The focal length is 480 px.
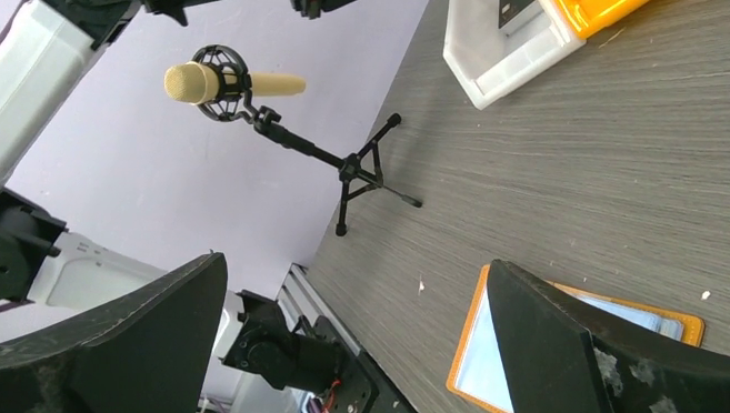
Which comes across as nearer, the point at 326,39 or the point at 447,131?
the point at 447,131

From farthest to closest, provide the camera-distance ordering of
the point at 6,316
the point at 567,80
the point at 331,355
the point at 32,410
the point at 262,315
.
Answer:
the point at 6,316
the point at 331,355
the point at 262,315
the point at 567,80
the point at 32,410

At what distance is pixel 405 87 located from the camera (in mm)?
747

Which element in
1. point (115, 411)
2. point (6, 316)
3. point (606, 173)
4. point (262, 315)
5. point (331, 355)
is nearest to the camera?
point (115, 411)

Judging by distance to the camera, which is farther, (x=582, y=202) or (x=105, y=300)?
(x=105, y=300)

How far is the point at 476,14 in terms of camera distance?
0.53 meters

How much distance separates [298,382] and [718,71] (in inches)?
18.96

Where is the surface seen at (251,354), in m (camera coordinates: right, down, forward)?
(-0.119, 0.156, 0.501)

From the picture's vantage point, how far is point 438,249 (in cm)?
51.3

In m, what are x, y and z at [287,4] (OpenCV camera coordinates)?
(-0.124, -0.320, 0.764)

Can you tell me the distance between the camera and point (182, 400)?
116mm

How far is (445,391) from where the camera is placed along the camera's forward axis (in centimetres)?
42.2

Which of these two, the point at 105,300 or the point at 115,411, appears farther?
the point at 105,300

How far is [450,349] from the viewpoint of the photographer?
43.7 centimetres

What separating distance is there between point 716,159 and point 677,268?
0.07m

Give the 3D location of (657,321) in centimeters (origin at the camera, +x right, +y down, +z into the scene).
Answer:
(17.1, 6.7, 27.9)

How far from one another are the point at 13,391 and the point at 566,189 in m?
0.40

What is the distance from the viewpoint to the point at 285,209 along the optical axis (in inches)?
33.16

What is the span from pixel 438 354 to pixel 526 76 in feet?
0.90

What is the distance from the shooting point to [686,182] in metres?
0.31

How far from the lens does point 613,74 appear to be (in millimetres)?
395

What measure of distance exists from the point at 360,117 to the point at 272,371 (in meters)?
0.48

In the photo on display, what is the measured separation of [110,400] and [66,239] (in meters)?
0.43
